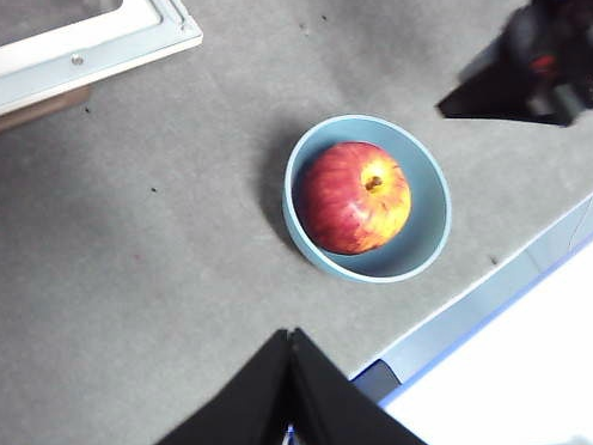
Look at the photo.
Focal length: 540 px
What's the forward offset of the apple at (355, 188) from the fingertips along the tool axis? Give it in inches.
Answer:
8.8 inches along the approach axis.
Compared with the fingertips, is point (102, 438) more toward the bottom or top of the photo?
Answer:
Point (102, 438) is nearer the bottom of the photo than the fingertips.
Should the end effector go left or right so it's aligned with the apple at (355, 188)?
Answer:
The answer is right.
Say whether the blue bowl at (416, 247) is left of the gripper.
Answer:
No
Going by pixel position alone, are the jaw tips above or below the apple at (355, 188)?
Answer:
In the picture, the jaw tips are below the apple at (355, 188).
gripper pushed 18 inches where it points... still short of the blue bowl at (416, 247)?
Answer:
No
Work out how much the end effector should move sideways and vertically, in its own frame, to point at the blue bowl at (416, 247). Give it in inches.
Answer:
Shift 3.5 inches right and 2.7 inches down.
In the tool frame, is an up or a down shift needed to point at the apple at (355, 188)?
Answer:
It's down in the gripper's frame.
